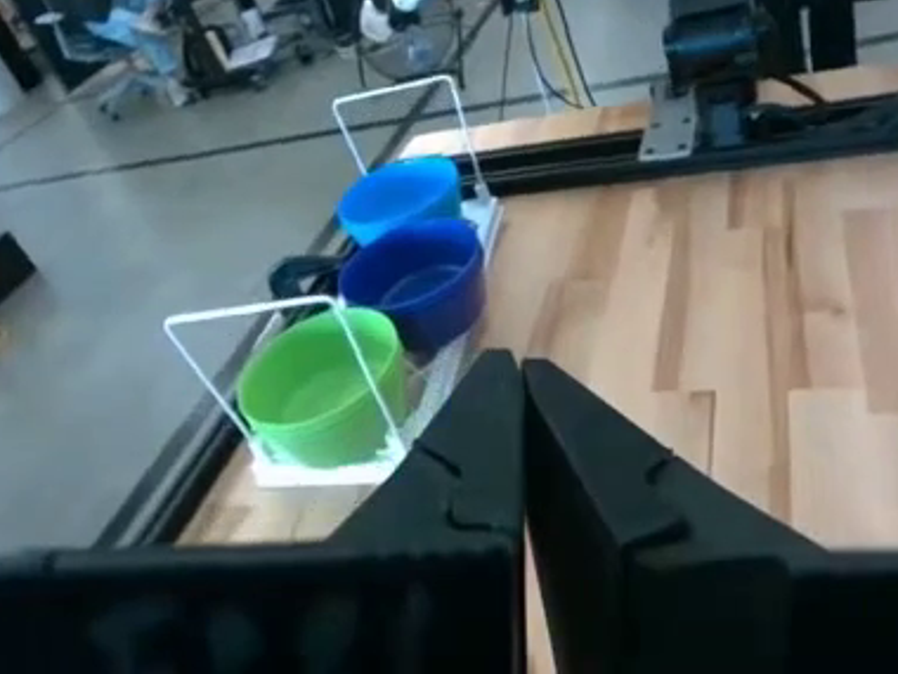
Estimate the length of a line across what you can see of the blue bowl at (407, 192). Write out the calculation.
Physical size ~ 11.6 cm
Opposite edges: (340, 216), (457, 180)
Size in the image = sqrt((457 - 340)**2 + (216 - 180)**2) = 122 px
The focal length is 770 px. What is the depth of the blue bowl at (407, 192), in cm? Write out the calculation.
Depth = focal length * physical size / size in the image = 770 * 11.6 / 122 = 73.2 cm
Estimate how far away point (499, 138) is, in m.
0.906
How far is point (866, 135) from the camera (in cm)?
65.5
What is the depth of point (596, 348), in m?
0.569
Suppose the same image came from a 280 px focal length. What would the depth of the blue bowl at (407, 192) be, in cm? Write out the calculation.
Depth = focal length * physical size / size in the image = 280 * 11.6 / 122 = 26.6 cm
